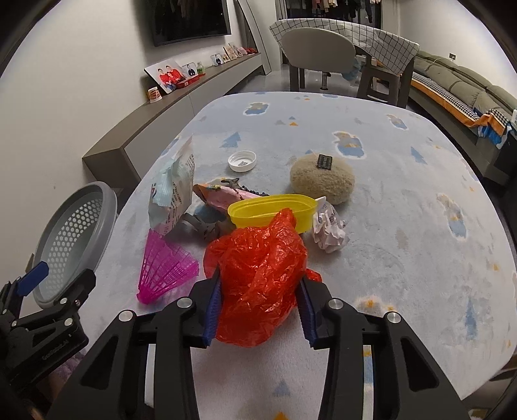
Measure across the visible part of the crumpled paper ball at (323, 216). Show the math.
Physical size ≈ 5.2 cm
Edge pixels: (317, 198), (335, 250)
Size in pixels = √((335 − 317)² + (250 − 198)²) = 55 px
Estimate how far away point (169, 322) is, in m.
0.062
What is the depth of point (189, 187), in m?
0.177
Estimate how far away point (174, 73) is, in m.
0.919
